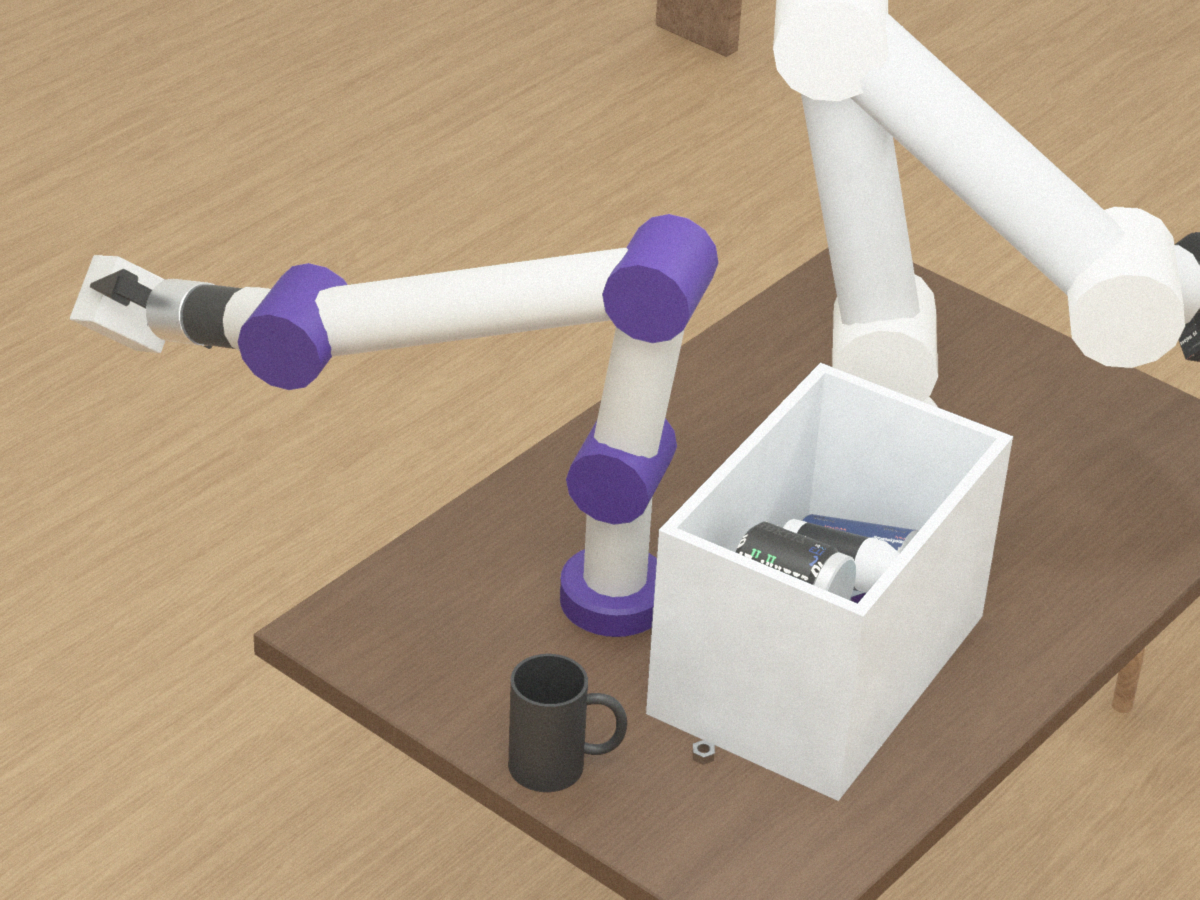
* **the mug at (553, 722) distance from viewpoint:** 2.37 m.
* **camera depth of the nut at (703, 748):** 2.47 m.
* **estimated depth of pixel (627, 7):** 5.07 m.
